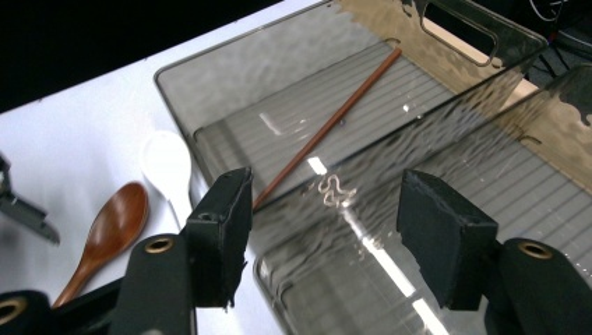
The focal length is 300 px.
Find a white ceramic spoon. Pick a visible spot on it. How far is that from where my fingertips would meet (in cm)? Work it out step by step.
Where the fingertips would meet: pixel (319, 185), depth ~ 11.2 cm
White ceramic spoon: pixel (165, 159), depth ~ 27.5 cm
Ahead = object depth - fingertip depth = 27.5 - 11.2 = 16.3 cm
Right of the fingertips ~ -12.7 cm
Down from the fingertips ~ -1.3 cm
Total distance = sqrt(ahead**2 + right**2 + down**2) = sqrt(16.3**2 + (-12.7)**2 + (-1.3)**2) = 20.7 cm
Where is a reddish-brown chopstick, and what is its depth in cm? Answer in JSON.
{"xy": [395, 53], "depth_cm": 33.6}
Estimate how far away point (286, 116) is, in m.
0.302
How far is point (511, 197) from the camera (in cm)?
23.4
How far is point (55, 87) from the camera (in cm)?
39.5
